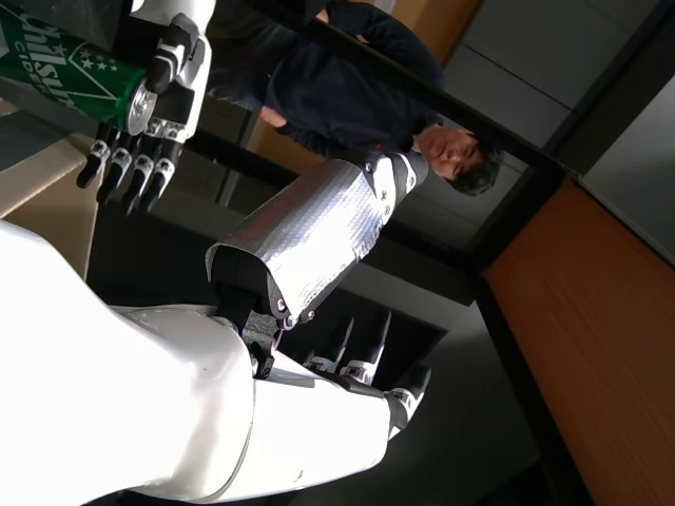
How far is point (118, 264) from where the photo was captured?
2.598m

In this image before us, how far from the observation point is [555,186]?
0.863 meters

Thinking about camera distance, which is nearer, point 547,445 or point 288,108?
point 547,445

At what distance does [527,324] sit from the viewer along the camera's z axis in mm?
800

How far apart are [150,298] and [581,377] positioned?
269.6 centimetres

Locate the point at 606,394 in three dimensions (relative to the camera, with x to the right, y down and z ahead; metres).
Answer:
(0.383, 0.202, 0.592)

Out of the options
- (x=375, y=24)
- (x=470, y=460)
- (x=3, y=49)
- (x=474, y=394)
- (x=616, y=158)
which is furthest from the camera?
(x=470, y=460)

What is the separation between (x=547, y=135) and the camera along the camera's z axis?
8.195ft

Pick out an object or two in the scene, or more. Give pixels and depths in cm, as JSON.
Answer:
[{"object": "person", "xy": [348, 100], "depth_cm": 122.6}]

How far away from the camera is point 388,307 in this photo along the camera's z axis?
111.68 inches

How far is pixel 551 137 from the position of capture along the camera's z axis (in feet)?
8.213

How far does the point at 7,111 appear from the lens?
38.0 cm

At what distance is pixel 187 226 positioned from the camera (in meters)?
2.408

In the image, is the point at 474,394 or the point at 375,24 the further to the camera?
the point at 474,394

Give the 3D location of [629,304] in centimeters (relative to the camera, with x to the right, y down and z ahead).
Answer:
(42.7, 7.3, 60.9)

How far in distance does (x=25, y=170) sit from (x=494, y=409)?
12.883 feet

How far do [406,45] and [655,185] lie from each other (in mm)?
1946

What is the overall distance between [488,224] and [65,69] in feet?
9.190
